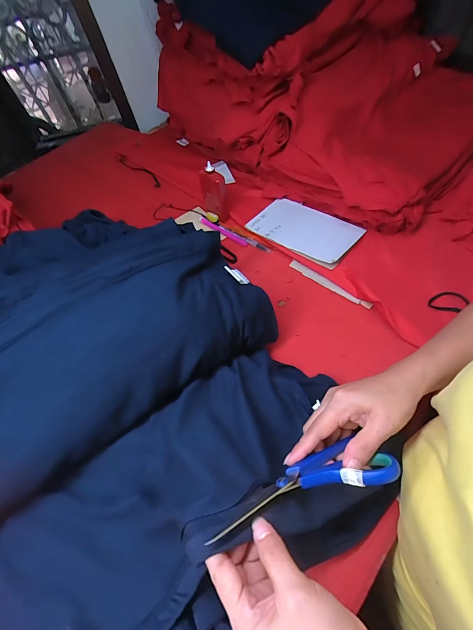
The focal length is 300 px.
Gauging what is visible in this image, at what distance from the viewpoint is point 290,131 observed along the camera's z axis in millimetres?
653

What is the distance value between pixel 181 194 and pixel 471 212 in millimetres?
582

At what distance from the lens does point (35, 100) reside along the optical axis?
1114mm

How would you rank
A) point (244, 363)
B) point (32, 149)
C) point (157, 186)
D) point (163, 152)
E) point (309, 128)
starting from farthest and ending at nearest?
1. point (32, 149)
2. point (163, 152)
3. point (157, 186)
4. point (309, 128)
5. point (244, 363)

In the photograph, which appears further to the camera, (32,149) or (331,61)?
(32,149)

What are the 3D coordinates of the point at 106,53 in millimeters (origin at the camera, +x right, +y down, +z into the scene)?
(-383, -768, 875)

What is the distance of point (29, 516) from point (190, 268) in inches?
14.43

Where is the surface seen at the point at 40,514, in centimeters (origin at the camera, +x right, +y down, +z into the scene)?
(-24.0, 24.5, 36.6)

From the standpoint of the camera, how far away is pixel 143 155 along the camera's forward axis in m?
0.82

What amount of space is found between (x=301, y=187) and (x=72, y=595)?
0.72m

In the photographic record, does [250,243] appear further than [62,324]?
Yes

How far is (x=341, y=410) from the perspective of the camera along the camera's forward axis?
282 mm

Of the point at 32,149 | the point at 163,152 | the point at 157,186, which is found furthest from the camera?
the point at 32,149

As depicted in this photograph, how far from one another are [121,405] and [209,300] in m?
0.16

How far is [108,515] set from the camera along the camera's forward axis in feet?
1.16

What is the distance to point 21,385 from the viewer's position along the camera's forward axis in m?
0.32

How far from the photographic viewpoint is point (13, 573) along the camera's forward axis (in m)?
0.34

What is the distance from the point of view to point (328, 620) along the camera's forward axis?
18.2cm

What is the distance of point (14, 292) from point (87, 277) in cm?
9.0

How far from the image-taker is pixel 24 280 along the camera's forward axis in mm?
376

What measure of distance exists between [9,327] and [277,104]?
60.6cm

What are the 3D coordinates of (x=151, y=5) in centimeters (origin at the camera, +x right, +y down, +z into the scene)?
(-22.0, -80.0, 76.9)

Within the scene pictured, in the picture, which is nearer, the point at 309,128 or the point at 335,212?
the point at 335,212
